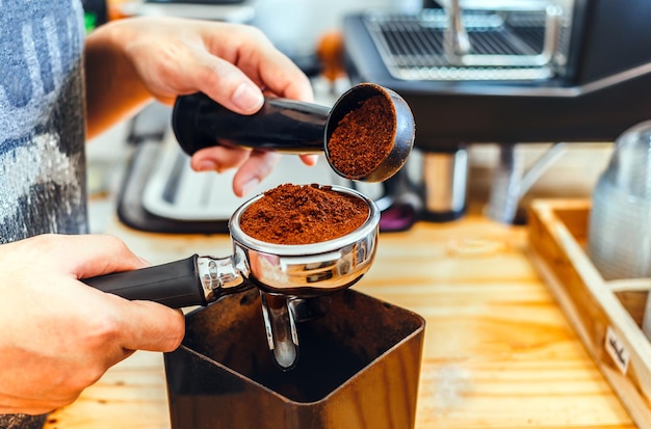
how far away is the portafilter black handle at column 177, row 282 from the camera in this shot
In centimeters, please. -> 51.9 cm
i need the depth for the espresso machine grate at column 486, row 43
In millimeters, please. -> 965 mm
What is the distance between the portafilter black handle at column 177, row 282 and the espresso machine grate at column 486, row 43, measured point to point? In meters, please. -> 0.537 m
